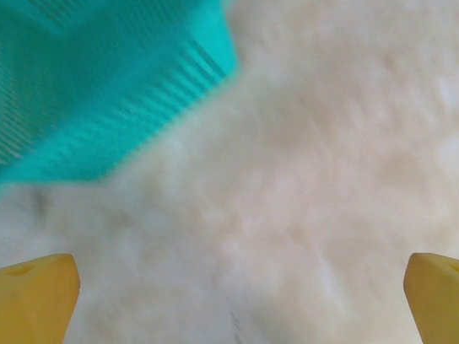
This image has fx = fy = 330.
the teal basket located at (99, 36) depth along approach from the gripper tips = 39 cm
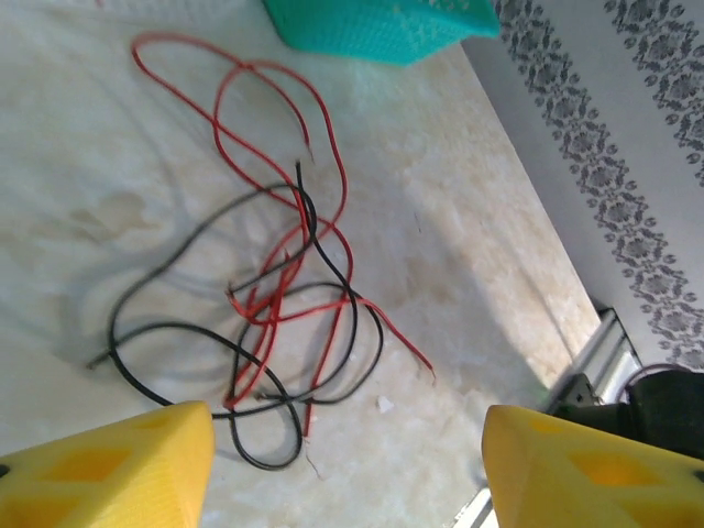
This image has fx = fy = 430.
the teal basket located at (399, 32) depth along approach from the gripper tips = 39 cm
